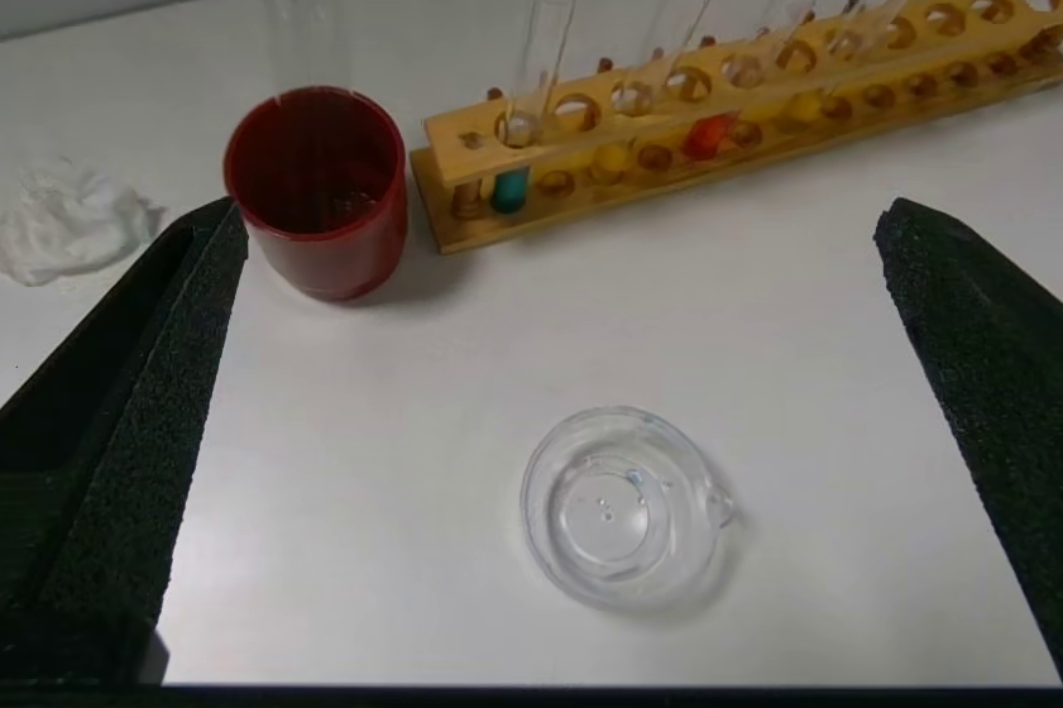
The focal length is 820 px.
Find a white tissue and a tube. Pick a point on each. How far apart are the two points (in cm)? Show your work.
White tissue: pixel (78, 223), depth ≈ 43.9 cm
Tube: pixel (522, 113), depth ≈ 38.9 cm
Offset in the image plane ≈ 24.3 cm
Depth offset = 43.9 - 38.9 = 5.0 cm
Straight-line distance = √(offset in the image plane² + depth offset²) = √(24.3² + 5.0²) = 24.8 cm
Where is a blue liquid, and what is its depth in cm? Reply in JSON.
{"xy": [506, 201], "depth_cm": 44.1}
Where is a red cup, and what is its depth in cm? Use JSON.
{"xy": [315, 157], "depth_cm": 42.1}
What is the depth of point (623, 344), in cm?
43.5
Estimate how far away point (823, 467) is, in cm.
41.0
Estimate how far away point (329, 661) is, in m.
0.367
